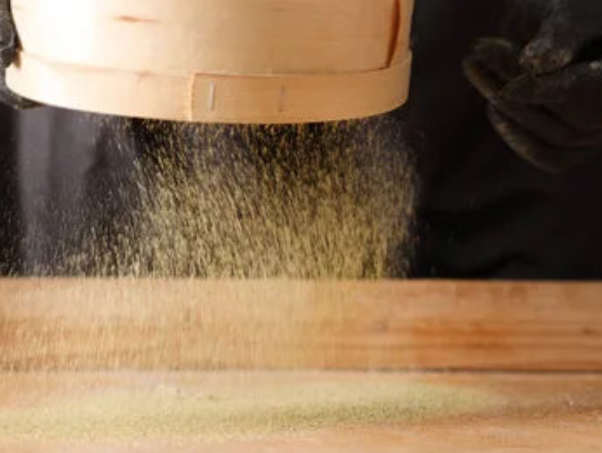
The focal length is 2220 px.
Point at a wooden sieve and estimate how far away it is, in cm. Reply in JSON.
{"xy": [213, 14], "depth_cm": 109.2}
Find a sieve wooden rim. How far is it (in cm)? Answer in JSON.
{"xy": [211, 93], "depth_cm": 110.7}
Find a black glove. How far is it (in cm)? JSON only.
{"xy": [568, 47], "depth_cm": 123.9}
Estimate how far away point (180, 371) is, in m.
1.30
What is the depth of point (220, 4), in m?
1.09
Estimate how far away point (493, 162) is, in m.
1.51
